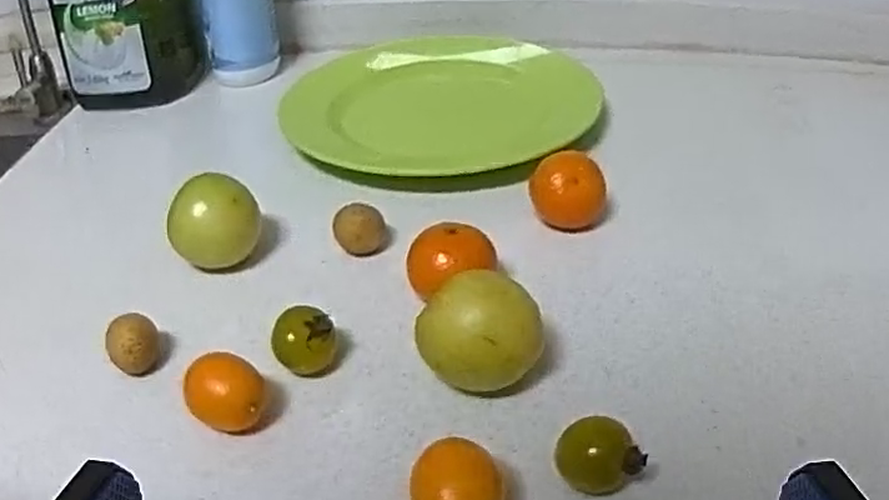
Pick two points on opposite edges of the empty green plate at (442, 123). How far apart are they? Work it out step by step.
Physical size ≈ 22.0 cm
Edges: (277, 111), (604, 111)
Size in pixels = 604 − 277 = 327 px
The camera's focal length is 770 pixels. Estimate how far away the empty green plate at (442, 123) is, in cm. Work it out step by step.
Distance = focal length × physical size ÷ size in pixels = 770 × 22.0 ÷ 327 = 51.8 cm
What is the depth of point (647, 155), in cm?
47.9
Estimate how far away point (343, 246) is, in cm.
39.8
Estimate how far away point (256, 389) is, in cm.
29.4
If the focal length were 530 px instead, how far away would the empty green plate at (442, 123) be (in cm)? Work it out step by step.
Distance = focal length × physical size ÷ size in pixels = 530 × 22.0 ÷ 327 = 35.7 cm
